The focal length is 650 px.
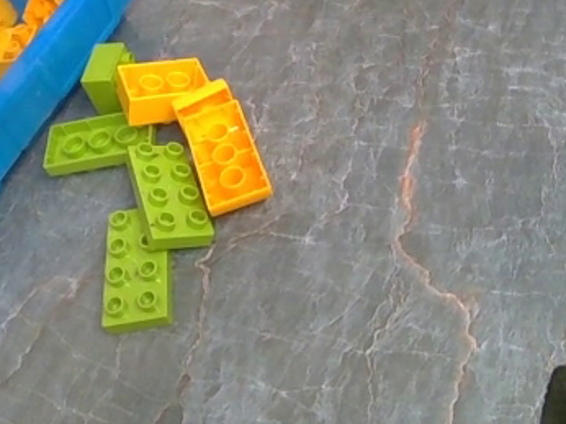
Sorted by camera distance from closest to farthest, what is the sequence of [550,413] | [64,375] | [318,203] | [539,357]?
[550,413], [539,357], [64,375], [318,203]

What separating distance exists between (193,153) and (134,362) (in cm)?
10.6

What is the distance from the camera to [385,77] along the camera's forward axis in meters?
0.37

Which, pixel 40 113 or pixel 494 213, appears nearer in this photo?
pixel 494 213

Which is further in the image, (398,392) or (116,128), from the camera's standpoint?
(116,128)

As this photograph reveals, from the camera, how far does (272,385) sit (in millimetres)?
280

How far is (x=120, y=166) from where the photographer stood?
1.186 feet

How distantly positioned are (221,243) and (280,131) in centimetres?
7.5

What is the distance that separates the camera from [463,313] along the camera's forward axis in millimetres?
284

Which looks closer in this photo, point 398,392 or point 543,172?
point 398,392

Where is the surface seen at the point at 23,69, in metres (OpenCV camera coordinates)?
(-0.143, -0.078, 0.339)

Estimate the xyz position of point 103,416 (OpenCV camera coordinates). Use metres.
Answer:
(-0.078, 0.089, 0.283)

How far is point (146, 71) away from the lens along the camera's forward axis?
1.181 feet

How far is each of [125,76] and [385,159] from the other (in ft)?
0.50

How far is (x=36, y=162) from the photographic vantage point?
0.37m

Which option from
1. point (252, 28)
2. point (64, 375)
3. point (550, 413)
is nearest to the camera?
point (550, 413)

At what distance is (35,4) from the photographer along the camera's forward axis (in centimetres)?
41.7

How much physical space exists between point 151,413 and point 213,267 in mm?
72

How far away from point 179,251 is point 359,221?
0.296 ft

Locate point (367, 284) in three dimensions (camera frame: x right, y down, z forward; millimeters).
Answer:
(37, 32, 299)

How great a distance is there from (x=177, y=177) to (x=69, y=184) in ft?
0.24

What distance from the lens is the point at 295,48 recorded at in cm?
39.1

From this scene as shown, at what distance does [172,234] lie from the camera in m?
0.31
